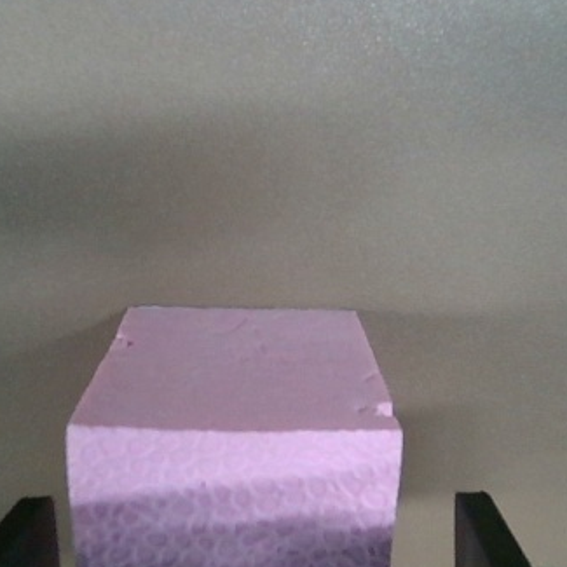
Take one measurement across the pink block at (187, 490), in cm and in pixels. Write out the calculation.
Physical size ~ 5.9 cm
Edge pixels: (70, 490), (396, 490)
Size in pixels = 396 - 70 = 326 px
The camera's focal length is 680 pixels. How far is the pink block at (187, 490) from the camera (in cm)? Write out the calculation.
Depth = focal length * physical size / size in pixels = 680 * 5.9 / 326 = 12.3 cm
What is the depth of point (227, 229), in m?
0.172
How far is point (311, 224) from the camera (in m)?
0.173
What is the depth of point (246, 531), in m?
0.124
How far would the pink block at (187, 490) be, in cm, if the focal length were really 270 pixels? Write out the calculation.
Depth = focal length * physical size / size in pixels = 270 * 5.9 / 326 = 4.9 cm
